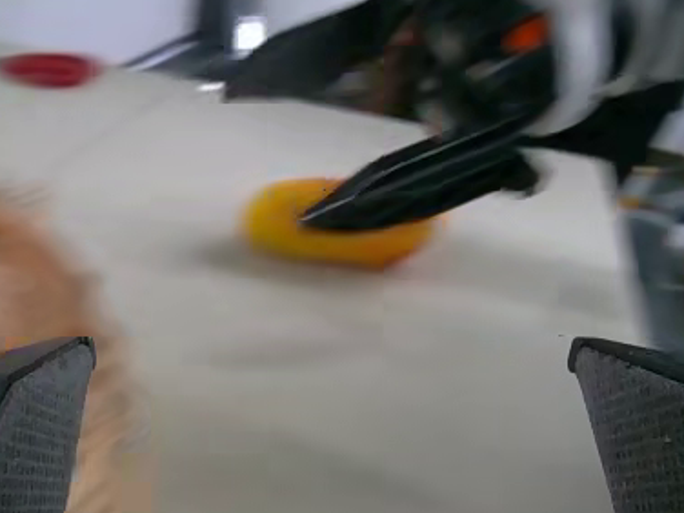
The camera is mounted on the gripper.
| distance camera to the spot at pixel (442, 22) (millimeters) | 256 |
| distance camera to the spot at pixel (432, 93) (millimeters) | 265 |
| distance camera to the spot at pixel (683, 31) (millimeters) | 284 |
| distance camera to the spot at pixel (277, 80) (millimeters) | 263 |
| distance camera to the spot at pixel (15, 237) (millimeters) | 209 |
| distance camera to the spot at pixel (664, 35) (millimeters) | 282 |
